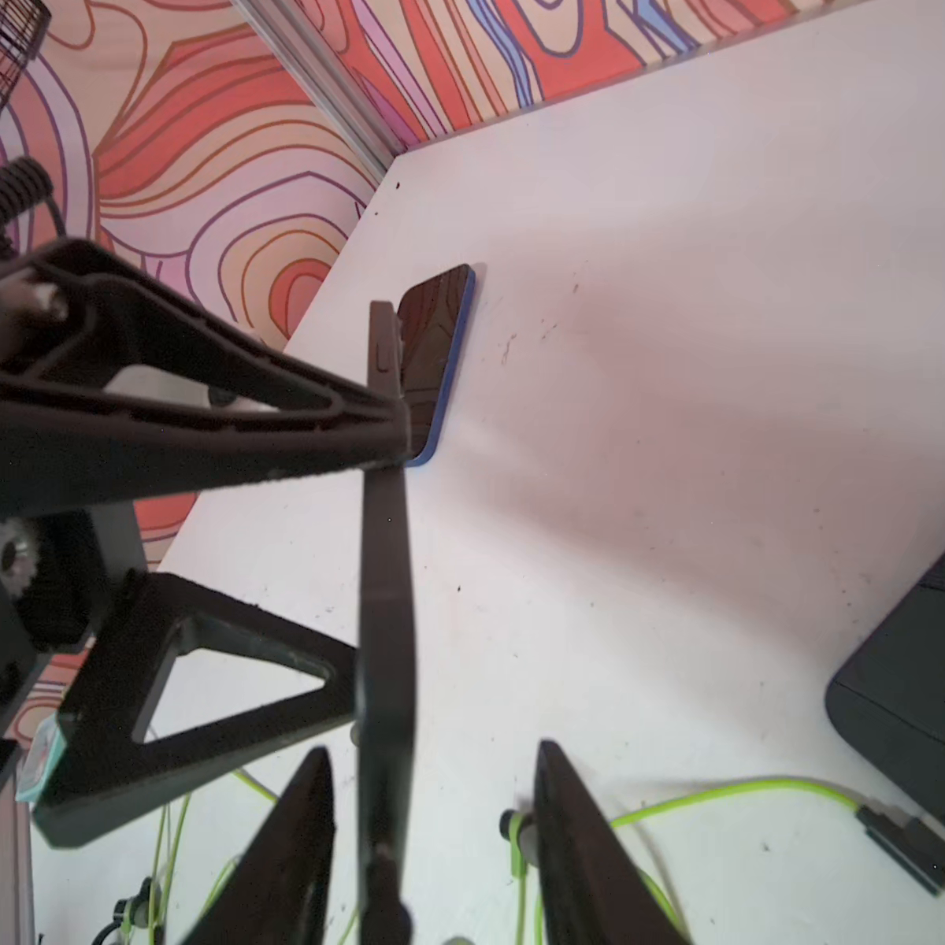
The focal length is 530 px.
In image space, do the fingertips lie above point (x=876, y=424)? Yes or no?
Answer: No.
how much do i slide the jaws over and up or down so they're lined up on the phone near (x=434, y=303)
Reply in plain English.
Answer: Shift it 0.006 meters to the left and 0.017 meters up.
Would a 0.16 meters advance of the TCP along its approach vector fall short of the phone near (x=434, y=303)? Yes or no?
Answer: yes
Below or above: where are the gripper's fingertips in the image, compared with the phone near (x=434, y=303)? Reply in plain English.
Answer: In the image, the gripper's fingertips are below the phone near (x=434, y=303).
